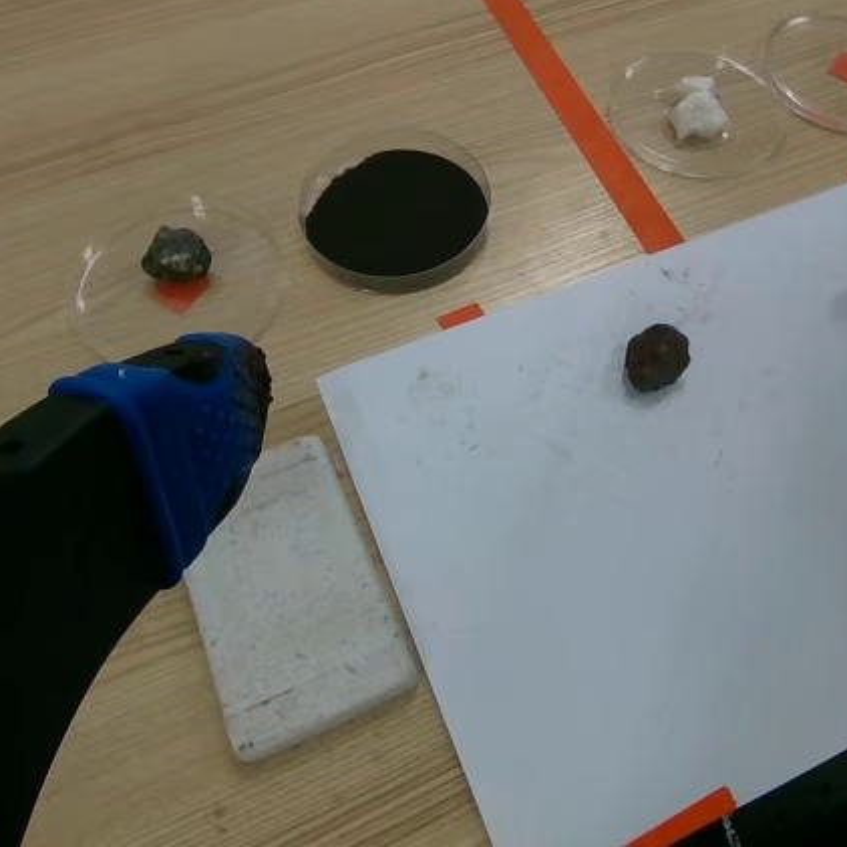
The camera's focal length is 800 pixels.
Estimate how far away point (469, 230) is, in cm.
36.1
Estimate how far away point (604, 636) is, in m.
0.280
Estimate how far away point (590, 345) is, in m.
0.338
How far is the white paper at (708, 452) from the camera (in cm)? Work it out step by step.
Real size ≈ 21.0 cm
Edges: (638, 261), (821, 760)
Size in pixels = √((821 - 638)² + (760 - 261)²) = 531 px
Depth = focal length × real size / size in pixels = 800 × 21.0 / 531 = 31.6 cm
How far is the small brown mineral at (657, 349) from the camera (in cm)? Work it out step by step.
Real size ≈ 2.6 cm
Edges: (657, 324), (657, 389)
Size in pixels = 389 - 324 = 65 px
Depth = focal length × real size / size in pixels = 800 × 2.6 / 65 = 32.0 cm
